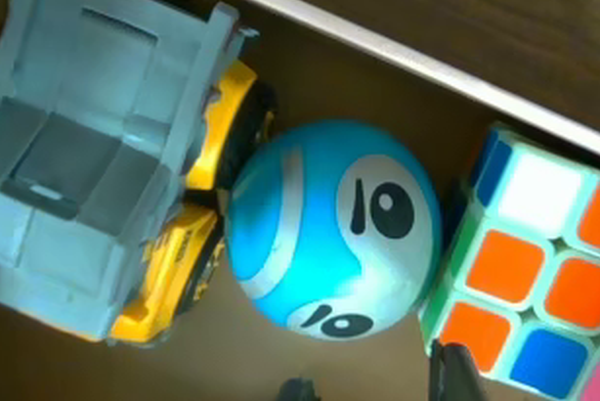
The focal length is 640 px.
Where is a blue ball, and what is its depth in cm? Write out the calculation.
Pixel: (333, 212)
Endpoints: (334, 122), (334, 339)
Size in pixels = 339 - 122 = 217 px
True size ~ 5.5 cm
Depth = focal length * true size / size in pixels = 640 * 5.5 / 217 = 16.2 cm
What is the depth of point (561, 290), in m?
0.151
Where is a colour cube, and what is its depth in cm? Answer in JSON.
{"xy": [589, 259], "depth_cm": 14.9}
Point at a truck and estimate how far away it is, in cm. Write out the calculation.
Pixel: (120, 126)
Endpoints: (35, 317), (161, 3)
Size in pixels = sqrt((161 - 35)**2 + (317 - 3)**2) = 338 px
True size ~ 7.8 cm
Depth = focal length * true size / size in pixels = 640 * 7.8 / 338 = 14.8 cm
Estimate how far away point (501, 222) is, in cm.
14.8
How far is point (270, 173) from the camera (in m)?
0.158
